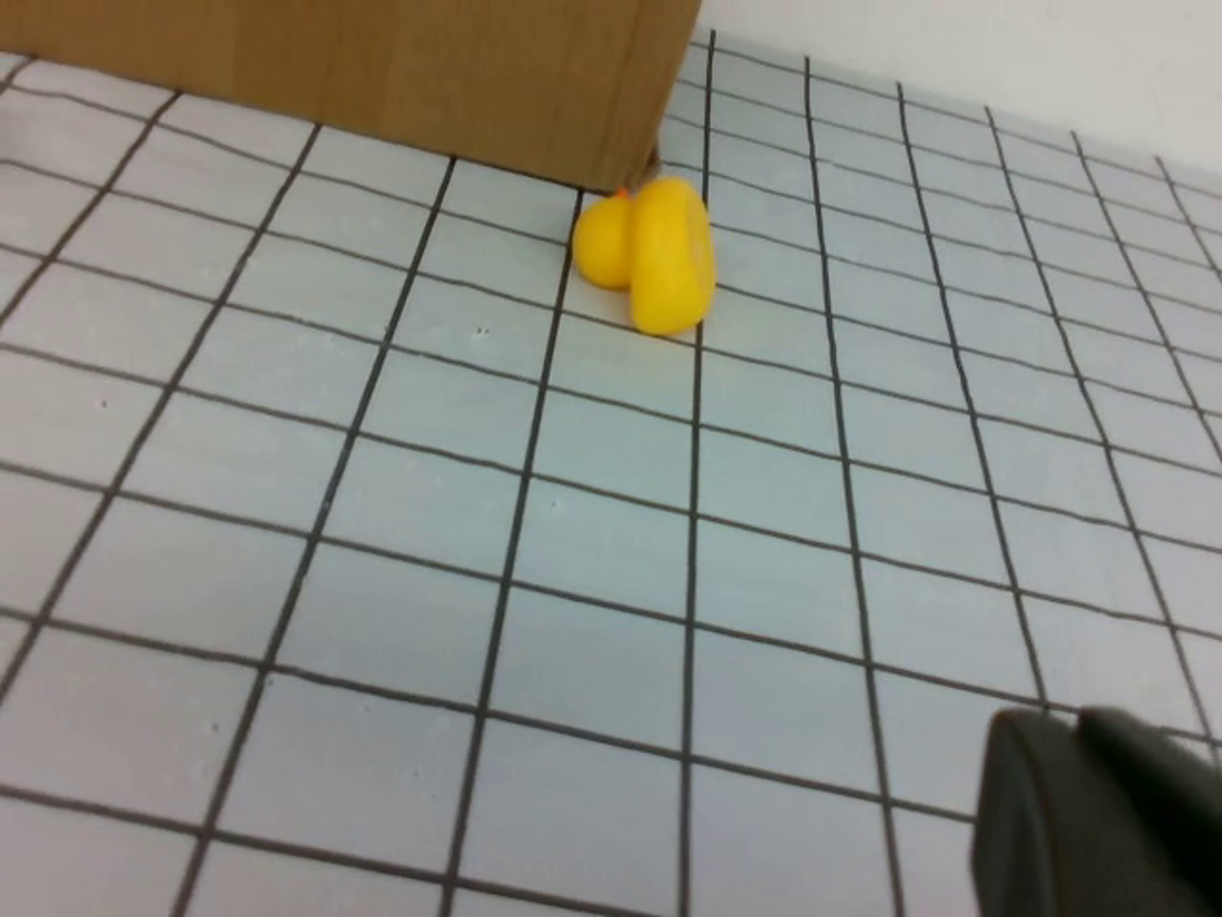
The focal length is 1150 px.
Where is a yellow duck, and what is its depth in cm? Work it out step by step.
Position in the image: (646, 243)
Opposite edges: (625, 191), (673, 333)
Size in the image = sqrt((673 - 625)^2 + (333 - 191)^2) = 150 px
Actual size ≈ 5.1 cm
Depth = focal length * actual size / size in the image = 1150 * 5.1 / 150 = 39.1 cm
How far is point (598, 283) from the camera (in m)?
0.391
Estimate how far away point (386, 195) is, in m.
0.400
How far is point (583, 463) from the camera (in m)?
0.329
